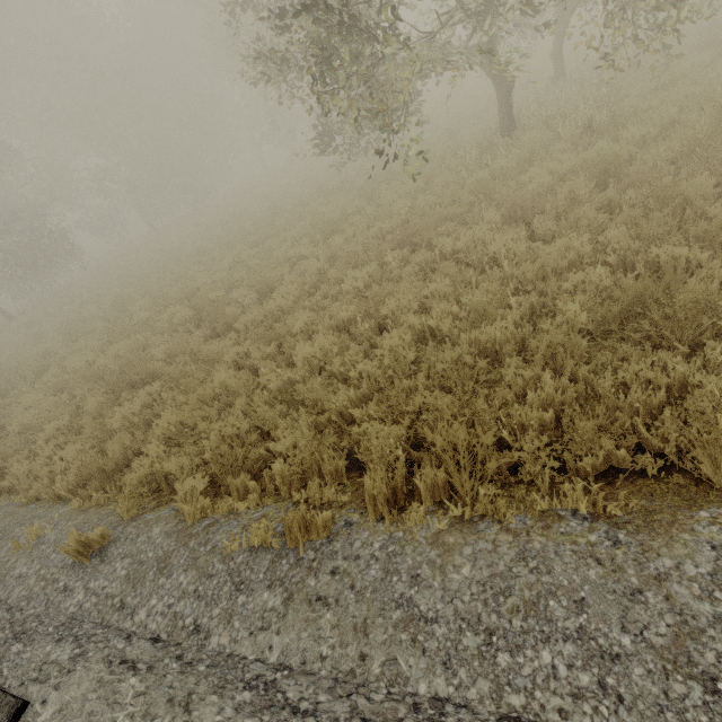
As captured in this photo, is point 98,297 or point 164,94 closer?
point 98,297

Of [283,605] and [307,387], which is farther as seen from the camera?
[307,387]

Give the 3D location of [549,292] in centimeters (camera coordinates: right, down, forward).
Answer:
(252, -91, 482)

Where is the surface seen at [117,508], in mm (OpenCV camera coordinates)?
(-2915, 1765, 4328)

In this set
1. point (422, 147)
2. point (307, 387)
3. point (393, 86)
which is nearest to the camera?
point (307, 387)

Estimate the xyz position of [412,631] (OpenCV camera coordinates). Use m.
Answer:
(0.33, 1.73, 2.31)

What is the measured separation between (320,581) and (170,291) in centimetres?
1337

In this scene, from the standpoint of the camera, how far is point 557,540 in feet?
8.07

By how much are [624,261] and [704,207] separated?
111 cm

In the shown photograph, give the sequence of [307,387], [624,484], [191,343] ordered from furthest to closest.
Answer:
[191,343]
[307,387]
[624,484]

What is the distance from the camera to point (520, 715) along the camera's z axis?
185 centimetres

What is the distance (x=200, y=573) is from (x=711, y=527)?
3.88 meters

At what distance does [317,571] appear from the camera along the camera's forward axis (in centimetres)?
286

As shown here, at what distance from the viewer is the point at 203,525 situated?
12.5 feet

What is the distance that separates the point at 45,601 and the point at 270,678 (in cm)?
303

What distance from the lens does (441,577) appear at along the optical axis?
97.7 inches

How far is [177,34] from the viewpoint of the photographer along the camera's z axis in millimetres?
28141

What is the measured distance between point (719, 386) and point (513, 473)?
1.76 meters

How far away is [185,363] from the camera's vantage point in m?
7.38

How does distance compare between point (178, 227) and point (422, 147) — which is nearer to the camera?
point (422, 147)

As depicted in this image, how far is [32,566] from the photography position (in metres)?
4.25

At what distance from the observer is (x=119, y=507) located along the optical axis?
445cm

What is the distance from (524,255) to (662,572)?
4.70m
